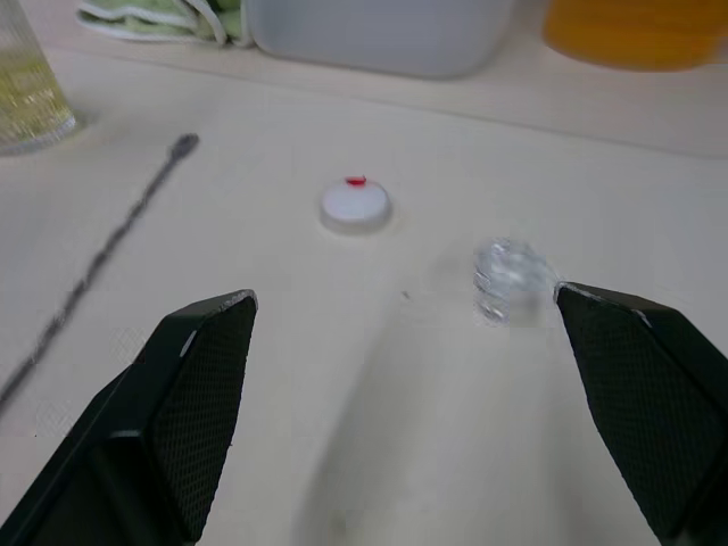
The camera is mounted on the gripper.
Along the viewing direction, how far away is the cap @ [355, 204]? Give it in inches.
I'd estimate 10 in.

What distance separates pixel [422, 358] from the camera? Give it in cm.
Its depth is about 19 cm.

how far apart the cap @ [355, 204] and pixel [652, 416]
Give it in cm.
About 19 cm.

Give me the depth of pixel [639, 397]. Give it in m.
Depth: 0.07 m.

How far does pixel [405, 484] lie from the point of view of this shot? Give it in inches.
I'd estimate 6 in.

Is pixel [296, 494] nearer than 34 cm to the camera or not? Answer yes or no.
yes

